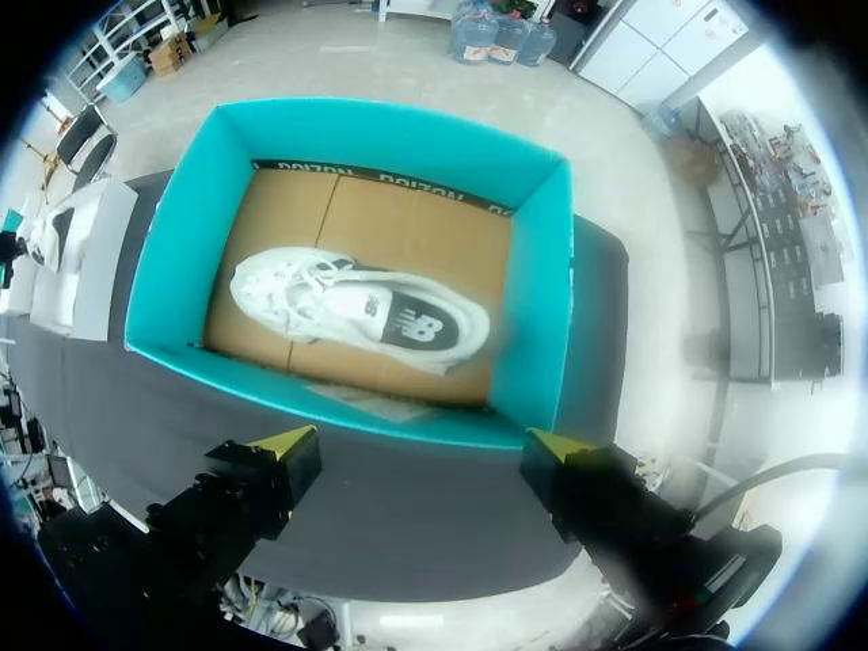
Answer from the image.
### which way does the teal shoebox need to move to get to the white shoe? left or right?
Left

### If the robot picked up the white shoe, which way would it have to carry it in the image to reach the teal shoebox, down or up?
Up

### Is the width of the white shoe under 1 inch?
No

